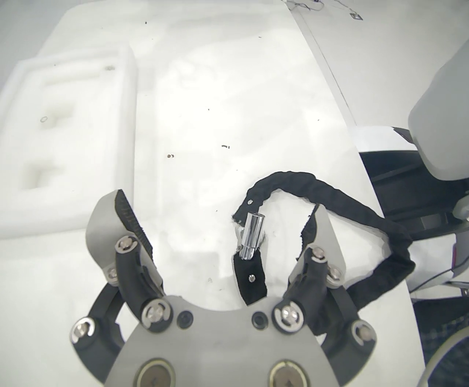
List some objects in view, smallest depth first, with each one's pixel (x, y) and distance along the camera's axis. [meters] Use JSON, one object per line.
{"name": "black chain bike lock", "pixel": [250, 275], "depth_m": 0.177}
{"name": "white foam block", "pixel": [67, 120], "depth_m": 0.234}

